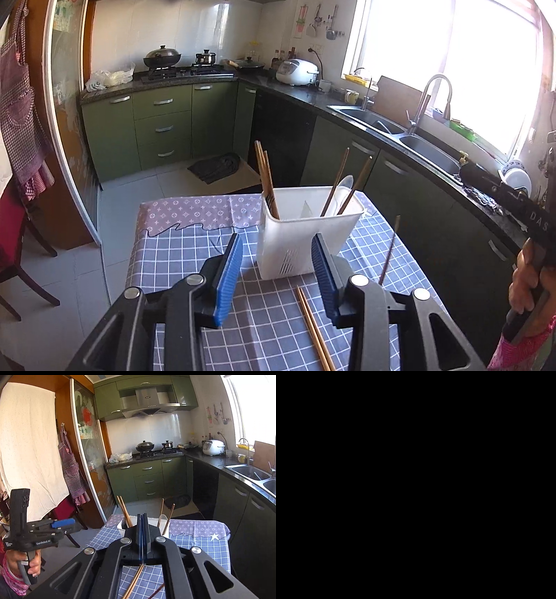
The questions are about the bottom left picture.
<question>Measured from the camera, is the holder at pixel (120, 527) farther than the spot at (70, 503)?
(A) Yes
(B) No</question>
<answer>B</answer>
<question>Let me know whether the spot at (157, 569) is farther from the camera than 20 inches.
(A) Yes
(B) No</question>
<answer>B</answer>
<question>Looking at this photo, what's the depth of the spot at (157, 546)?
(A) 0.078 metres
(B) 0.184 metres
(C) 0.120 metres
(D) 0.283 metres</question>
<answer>A</answer>
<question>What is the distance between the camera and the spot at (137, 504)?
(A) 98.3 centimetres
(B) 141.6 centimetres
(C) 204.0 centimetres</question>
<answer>C</answer>
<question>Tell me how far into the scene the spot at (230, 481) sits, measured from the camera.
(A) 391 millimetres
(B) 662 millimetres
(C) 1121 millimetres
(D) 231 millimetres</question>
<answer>B</answer>
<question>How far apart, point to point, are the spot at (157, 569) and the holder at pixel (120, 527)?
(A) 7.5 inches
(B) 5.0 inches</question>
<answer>A</answer>
